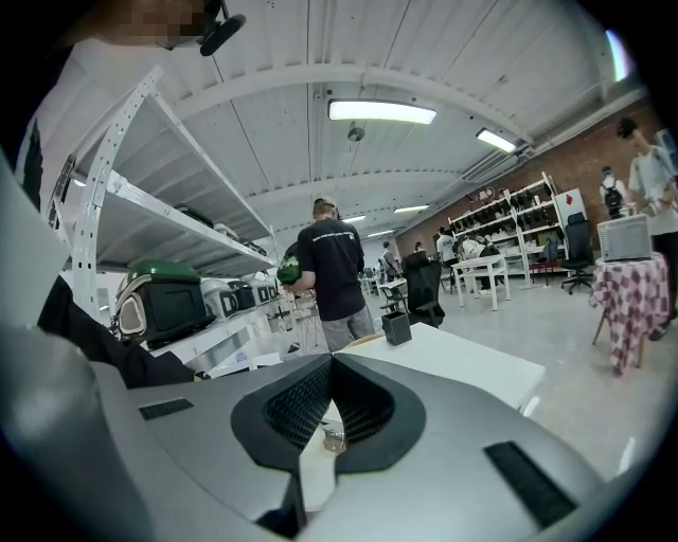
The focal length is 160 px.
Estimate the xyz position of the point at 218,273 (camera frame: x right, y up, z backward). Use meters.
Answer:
(-1.114, 0.023, -1.331)

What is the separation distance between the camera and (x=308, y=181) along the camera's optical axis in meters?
2.449

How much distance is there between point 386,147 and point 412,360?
2.704m

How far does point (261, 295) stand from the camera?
1384 mm

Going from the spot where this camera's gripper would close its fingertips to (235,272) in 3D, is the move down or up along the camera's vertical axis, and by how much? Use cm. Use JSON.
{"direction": "up", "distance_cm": 9.0}

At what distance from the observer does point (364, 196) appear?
11.126 ft

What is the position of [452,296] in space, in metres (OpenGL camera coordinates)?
(2.486, -0.444, -2.947)

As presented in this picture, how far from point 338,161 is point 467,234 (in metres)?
3.606

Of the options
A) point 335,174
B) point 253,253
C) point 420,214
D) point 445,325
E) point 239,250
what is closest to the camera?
point 239,250

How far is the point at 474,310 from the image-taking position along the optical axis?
200.0cm

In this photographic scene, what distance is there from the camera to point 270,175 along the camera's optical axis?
6.614ft

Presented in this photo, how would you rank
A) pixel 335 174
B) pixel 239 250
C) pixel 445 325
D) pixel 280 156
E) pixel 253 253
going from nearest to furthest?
pixel 239 250 < pixel 253 253 < pixel 280 156 < pixel 445 325 < pixel 335 174

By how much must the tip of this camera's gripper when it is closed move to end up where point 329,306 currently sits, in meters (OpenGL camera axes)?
(-0.031, -0.150, -0.946)

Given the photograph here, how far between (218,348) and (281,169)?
135.71 inches

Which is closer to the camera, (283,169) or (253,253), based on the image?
(253,253)

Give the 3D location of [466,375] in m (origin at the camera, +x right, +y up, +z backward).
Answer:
(0.345, -0.262, -0.311)

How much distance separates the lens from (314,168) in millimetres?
2160

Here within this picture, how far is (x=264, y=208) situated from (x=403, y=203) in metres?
3.532

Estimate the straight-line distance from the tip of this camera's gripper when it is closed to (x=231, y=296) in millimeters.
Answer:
1062

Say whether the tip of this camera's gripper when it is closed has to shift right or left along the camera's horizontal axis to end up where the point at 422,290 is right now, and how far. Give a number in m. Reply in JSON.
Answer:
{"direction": "right", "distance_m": 0.930}

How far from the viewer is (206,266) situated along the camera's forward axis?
981 mm

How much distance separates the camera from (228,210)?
1053mm

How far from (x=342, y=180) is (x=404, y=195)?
2.008 metres

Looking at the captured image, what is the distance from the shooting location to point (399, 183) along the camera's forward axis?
303.3cm

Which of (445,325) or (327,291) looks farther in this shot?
(445,325)

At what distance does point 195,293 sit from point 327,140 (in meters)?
2.164

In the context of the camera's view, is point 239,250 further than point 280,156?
No
